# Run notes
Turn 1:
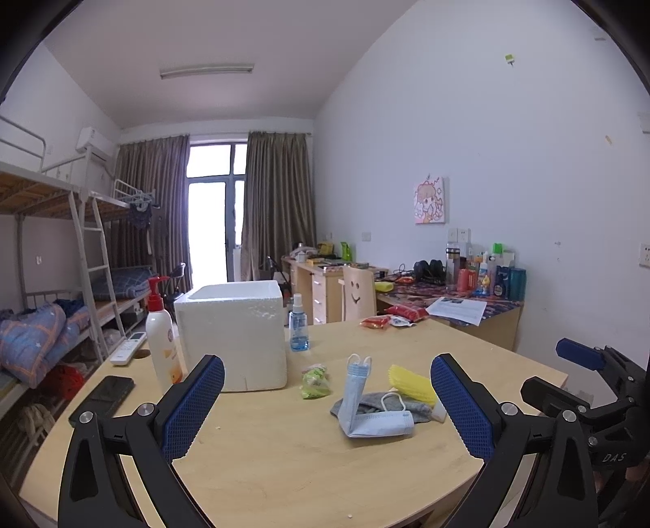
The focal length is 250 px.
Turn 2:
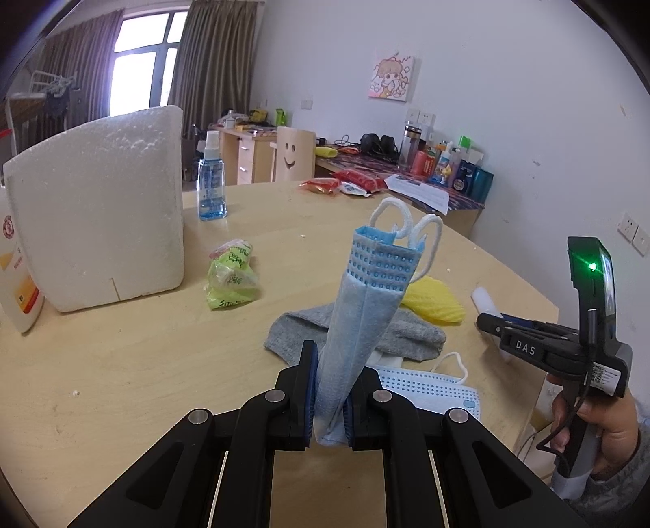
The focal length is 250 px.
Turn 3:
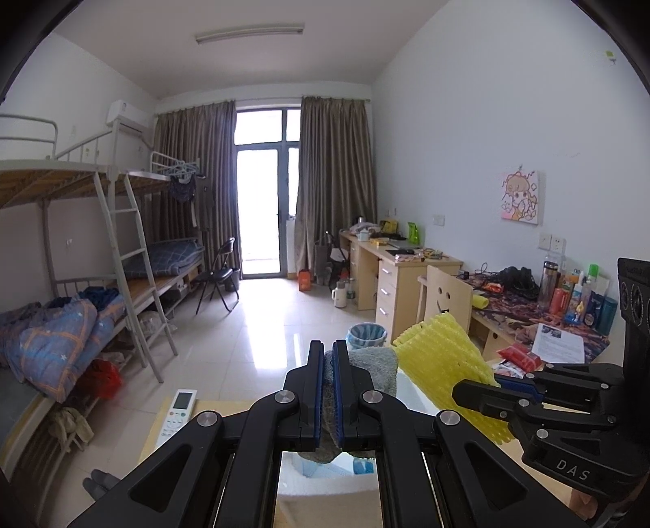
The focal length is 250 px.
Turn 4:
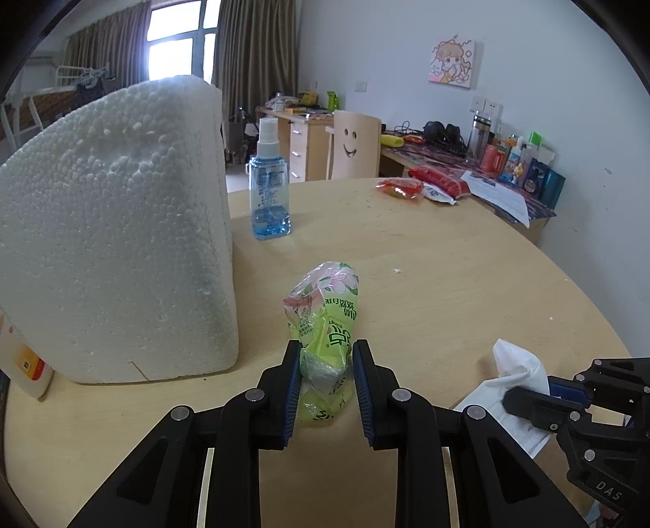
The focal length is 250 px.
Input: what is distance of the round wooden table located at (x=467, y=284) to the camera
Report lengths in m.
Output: around 0.24m
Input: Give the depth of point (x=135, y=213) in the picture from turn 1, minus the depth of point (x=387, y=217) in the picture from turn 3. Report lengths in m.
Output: -0.92m
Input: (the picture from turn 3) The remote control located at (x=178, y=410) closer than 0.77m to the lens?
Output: yes
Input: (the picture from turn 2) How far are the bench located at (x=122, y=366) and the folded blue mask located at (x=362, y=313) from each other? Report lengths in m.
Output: around 0.18m
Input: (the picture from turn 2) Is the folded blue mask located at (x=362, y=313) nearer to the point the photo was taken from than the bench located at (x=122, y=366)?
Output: yes
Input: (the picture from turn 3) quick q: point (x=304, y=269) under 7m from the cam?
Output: yes
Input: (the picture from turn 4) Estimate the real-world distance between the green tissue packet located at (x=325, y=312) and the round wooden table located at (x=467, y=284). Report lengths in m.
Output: around 0.20m
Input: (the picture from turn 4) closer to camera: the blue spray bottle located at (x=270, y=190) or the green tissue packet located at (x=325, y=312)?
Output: the green tissue packet
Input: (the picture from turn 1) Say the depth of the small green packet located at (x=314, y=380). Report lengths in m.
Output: around 0.37m
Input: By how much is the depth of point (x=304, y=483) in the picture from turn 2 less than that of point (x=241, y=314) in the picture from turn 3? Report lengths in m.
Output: 2.39m
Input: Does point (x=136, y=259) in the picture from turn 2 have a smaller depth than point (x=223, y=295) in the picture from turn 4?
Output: no
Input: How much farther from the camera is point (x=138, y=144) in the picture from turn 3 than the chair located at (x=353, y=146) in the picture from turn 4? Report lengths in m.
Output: 1.52m
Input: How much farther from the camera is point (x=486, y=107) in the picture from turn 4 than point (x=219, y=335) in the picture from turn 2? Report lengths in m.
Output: 0.58m
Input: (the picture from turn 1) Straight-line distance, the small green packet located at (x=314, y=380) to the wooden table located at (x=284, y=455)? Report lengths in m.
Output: around 0.14m
